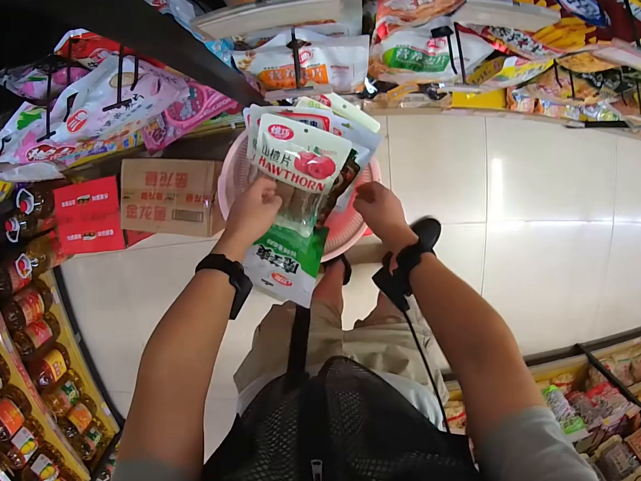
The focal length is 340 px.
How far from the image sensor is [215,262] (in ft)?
1.402

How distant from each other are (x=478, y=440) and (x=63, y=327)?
174.8cm

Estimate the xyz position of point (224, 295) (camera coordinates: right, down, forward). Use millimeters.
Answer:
(-120, 67, 404)

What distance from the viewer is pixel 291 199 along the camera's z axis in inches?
25.95

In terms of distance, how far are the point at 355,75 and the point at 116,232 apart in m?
0.964

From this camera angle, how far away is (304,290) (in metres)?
0.613

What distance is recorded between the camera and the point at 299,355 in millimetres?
553

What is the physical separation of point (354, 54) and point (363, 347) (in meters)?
0.552

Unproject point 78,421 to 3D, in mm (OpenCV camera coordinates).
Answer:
(-1224, 848, 1161)

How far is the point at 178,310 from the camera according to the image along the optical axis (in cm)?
35.3

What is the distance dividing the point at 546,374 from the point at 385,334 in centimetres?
134.9

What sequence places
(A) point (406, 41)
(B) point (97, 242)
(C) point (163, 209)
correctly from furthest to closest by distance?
(B) point (97, 242) > (C) point (163, 209) > (A) point (406, 41)

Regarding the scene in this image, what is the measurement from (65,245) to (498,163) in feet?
6.171

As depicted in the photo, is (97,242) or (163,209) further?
(97,242)

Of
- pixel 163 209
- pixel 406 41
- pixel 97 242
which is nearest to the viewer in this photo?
pixel 406 41

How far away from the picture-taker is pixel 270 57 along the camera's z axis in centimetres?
57.1

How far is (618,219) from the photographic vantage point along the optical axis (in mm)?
1270

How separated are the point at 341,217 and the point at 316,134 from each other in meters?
0.262

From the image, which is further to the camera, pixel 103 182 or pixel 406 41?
pixel 103 182

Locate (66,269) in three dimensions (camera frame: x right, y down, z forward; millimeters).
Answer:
(-1291, 108, 1345)

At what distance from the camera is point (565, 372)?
4.457ft

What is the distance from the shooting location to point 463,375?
0.329 metres
